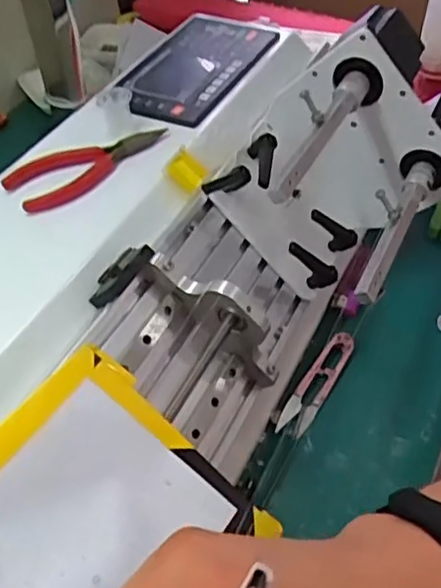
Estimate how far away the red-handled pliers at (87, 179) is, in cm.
46.5
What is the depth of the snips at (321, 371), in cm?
49.1
